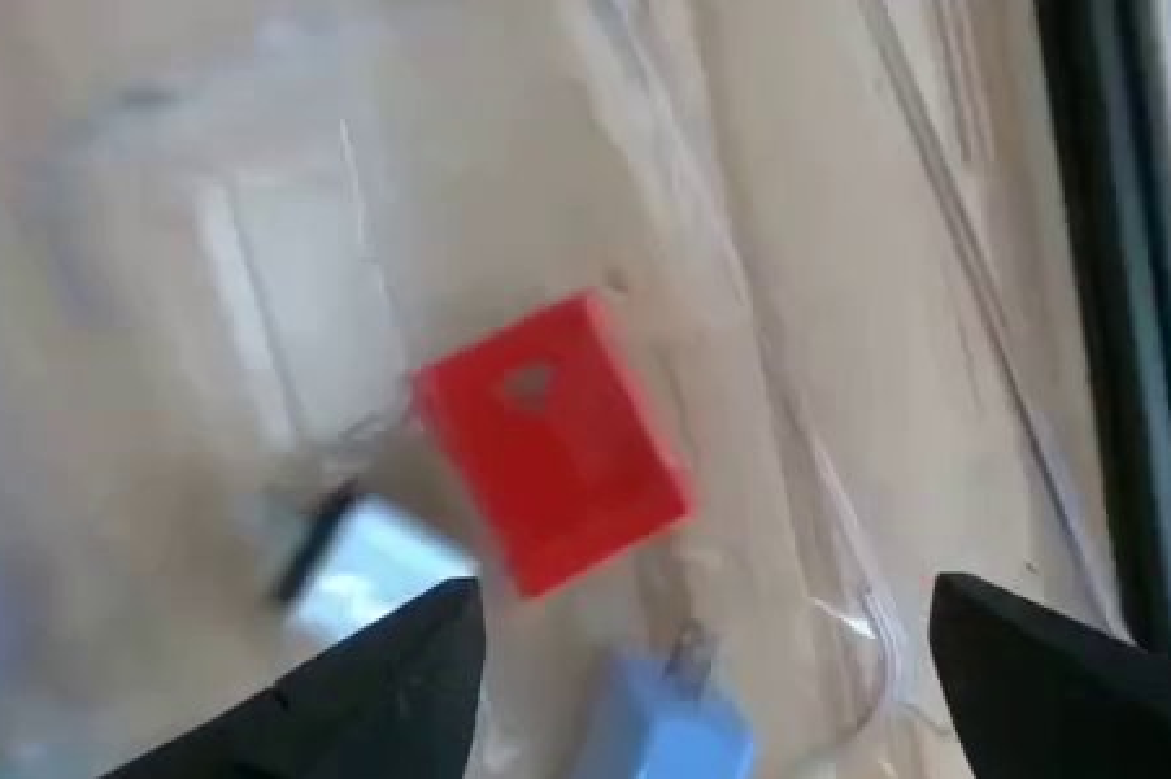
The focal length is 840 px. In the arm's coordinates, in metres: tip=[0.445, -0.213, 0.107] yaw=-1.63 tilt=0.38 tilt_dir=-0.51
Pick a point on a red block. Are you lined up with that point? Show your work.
Red block: pixel (551, 476)
Spot straight below the gripper: (631, 538)
Error right in the picture ≈ -0.018 m
Error up in the picture ≈ 0.014 m
Picture right, in the arm's axes = (cos(yaw), sin(yaw)) = (cos(-1.63), sin(-1.63)) = (-0.059, -0.998)
Picture up, in the arm's axes = (-sin(yaw), cos(yaw)) = (0.998, -0.059)
Move = error right × picture right + error up × picture up = -0.018 × (-0.059, -0.998) + 0.014 × (0.998, -0.059) = (0.015, 0.017) m
New position = tip + move = (0.445, -0.213) + (0.015, 0.017) = (0.460, -0.196) m
Distance to move = √(0.015² + 0.017²) = 0.023 m
Lined up (within 0.02 m)? 0.023 ≥ 0.02, so no
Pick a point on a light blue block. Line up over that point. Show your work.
Light blue block: pixel (655, 769)
Spot straight below the gripper: (631, 538)
Error right in the picture ≈ 0.003 m
Error up in the picture ≈ -0.046 m
Picture right, in the arm's axes = (cos(yaw), sin(yaw)) = (cos(-1.63), sin(-1.63)) = (-0.059, -0.998)
Picture up, in the arm's axes = (-sin(yaw), cos(yaw)) = (0.998, -0.059)
Move = error right × picture right + error up × picture up = 0.003 × (-0.059, -0.998) + (-0.046) × (0.998, -0.059) = (-0.046, 0.000) m
New position = tip + move = (0.445, -0.213) + (-0.046, 0.000) = (0.399, -0.213) m
Distance to move = √((-0.046)² + 0.000²) = 0.046 m
Lined up to begin with (within 0.02 m)? 0.046 ≥ 0.02, so no
